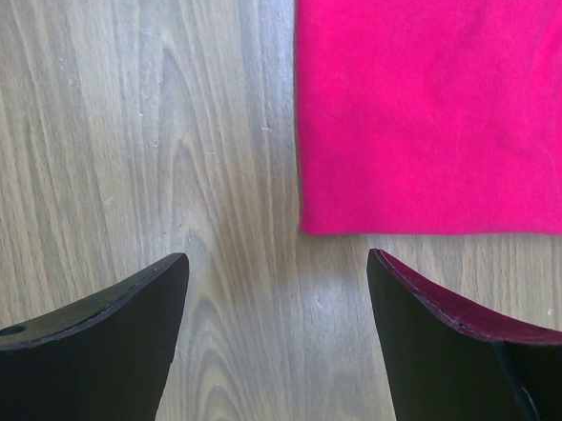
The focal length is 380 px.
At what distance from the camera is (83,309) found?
9.0 centimetres

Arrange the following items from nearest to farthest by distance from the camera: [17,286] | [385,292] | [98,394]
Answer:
1. [98,394]
2. [385,292]
3. [17,286]

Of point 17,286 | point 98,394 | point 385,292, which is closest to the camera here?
point 98,394

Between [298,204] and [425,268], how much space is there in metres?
0.077

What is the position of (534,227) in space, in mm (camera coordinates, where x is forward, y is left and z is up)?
(188, -130, -9)

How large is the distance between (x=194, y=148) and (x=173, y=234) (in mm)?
46

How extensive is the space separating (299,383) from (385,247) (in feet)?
0.292

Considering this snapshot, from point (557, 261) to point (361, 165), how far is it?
0.125 metres

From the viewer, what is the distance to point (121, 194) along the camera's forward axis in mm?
192

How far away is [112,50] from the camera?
184 mm

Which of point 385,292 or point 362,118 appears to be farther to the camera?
point 362,118

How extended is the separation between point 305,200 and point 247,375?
0.101m

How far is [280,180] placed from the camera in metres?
0.193

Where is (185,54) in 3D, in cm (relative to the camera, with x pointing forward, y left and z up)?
(18.5, 4.7, 7.6)

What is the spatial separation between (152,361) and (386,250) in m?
0.131

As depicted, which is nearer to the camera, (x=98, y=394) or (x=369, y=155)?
(x=98, y=394)

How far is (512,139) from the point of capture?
0.596 feet

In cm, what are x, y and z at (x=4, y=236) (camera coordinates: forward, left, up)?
(19.4, 14.1, -1.3)

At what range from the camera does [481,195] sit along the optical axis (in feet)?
0.607

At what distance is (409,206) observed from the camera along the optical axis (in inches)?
7.32

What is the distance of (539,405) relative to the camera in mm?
51

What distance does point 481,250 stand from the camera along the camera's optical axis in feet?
0.655

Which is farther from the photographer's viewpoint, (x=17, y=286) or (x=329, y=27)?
(x=17, y=286)
